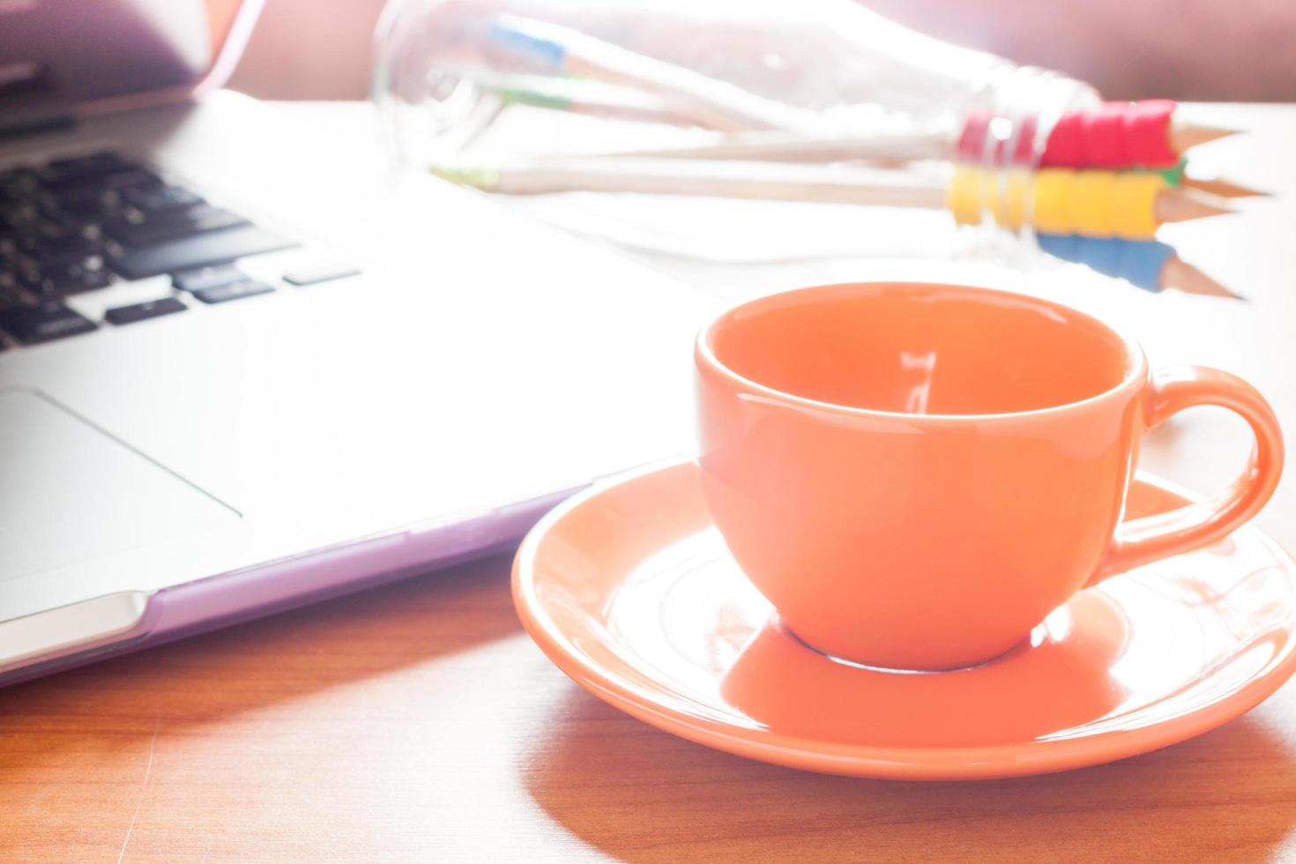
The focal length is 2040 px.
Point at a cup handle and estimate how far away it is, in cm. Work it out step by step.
Location: (1220, 507)
Edges: (1095, 584), (1246, 383)
Apparent size = √((1246 - 1095)² + (584 - 383)²) = 251 px
Real size ≈ 4.0 cm
Distance = focal length × real size / apparent size = 2040 × 4.0 / 251 = 32.5 cm
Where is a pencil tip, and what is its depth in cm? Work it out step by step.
Location: (1224, 188)
Edges: (1183, 182), (1271, 196)
Apparent size = √((1271 - 1183)² + (196 - 182)²) = 89 px
Real size ≈ 2.0 cm
Distance = focal length × real size / apparent size = 2040 × 2.0 / 89 = 45.8 cm
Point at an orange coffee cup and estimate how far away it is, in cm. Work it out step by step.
Location: (943, 464)
Edges: (700, 453), (1281, 469)
Apparent size = √((1281 - 700)² + (469 - 453)²) = 581 px
Real size ≈ 9.2 cm
Distance = focal length × real size / apparent size = 2040 × 9.2 / 581 = 32.3 cm
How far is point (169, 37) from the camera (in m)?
0.57
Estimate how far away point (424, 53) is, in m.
0.63
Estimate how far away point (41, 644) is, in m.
0.32
